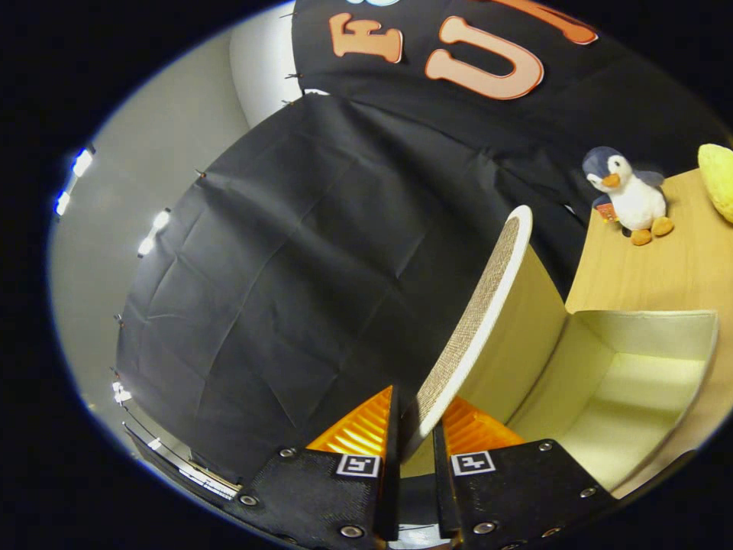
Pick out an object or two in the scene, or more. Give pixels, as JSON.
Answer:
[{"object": "woven-textured lid", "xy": [479, 305]}, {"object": "light wood-grain table", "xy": [689, 260]}, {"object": "fuzzy plush penguin", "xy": [627, 195]}]

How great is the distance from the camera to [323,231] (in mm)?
872

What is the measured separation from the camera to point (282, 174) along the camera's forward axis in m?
0.926

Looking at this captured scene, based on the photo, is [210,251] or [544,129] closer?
[544,129]

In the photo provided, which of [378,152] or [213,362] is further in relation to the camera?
[378,152]

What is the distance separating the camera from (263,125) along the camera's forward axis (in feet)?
3.257

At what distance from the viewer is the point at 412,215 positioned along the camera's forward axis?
89.8 cm

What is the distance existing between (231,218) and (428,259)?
2.592 ft

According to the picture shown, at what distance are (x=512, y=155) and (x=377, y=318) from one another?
860 mm

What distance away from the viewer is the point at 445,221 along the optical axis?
90.9 cm

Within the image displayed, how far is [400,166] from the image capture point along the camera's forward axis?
0.941m

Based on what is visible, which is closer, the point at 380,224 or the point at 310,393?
the point at 310,393

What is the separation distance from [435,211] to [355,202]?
31.0cm

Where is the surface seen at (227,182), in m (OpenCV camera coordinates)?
(-0.636, -0.463, 0.913)

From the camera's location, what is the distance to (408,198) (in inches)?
35.80

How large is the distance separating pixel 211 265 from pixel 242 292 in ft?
0.638

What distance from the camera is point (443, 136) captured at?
0.879 m

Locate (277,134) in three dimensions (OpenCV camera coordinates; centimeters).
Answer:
(-46.7, -76.6, 97.8)
